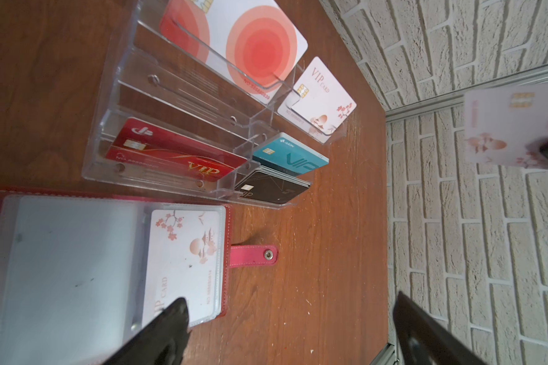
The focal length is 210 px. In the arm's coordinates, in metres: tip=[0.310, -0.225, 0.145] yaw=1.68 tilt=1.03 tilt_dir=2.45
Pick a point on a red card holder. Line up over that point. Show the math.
Red card holder: at (228, 225)
Spot straight below the gripper: (175, 271)
Gap right in the image ≈ 0.053 m
Gap up in the image ≈ 0.034 m
Image right, in the arm's axes = (cos(yaw), sin(yaw)) = (cos(1.68), sin(1.68)) = (-0.109, 0.994)
Image up, in the arm's axes = (-sin(yaw), cos(yaw)) = (-0.994, -0.109)
Move = gap right × image right + gap up × image up = 0.053 × (-0.109, 0.994) + 0.034 × (-0.994, -0.109) = (-0.040, 0.049) m
New position = tip + move = (0.310, -0.225) + (-0.040, 0.049) = (0.270, -0.176) m
Distance to move = √((-0.040)² + 0.049²) = 0.063 m
Lined up before moving (within 0.02 m)? 0.063 ≥ 0.02, so no
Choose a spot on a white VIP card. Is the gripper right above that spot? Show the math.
White VIP card: at (318, 93)
Spot straight below the gripper: (175, 271)
Gap right in the image ≈ 0.084 m
Gap up in the image ≈ 0.154 m
Image right, in the arm's axes = (cos(yaw), sin(yaw)) = (cos(1.68), sin(1.68)) = (-0.109, 0.994)
Image up, in the arm's axes = (-sin(yaw), cos(yaw)) = (-0.994, -0.109)
Move = gap right × image right + gap up × image up = 0.084 × (-0.109, 0.994) + 0.154 × (-0.994, -0.109) = (-0.162, 0.067) m
New position = tip + move = (0.310, -0.225) + (-0.162, 0.067) = (0.148, -0.158) m
Distance to move = √((-0.162)² + 0.067²) = 0.175 m
Lined up (within 0.02 m)? 0.175 ≥ 0.02, so no
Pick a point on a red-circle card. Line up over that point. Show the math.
Red-circle card: at (257, 48)
Spot straight below the gripper: (175, 271)
Gap right in the image ≈ 0.010 m
Gap up in the image ≈ 0.153 m
Image right, in the arm's axes = (cos(yaw), sin(yaw)) = (cos(1.68), sin(1.68)) = (-0.109, 0.994)
Image up, in the arm's axes = (-sin(yaw), cos(yaw)) = (-0.994, -0.109)
Move = gap right × image right + gap up × image up = 0.010 × (-0.109, 0.994) + 0.153 × (-0.994, -0.109) = (-0.153, -0.007) m
New position = tip + move = (0.310, -0.225) + (-0.153, -0.007) = (0.157, -0.232) m
Distance to move = √((-0.153)² + (-0.007)²) = 0.153 m
Lined up before moving (within 0.02 m)? 0.153 ≥ 0.02, so no
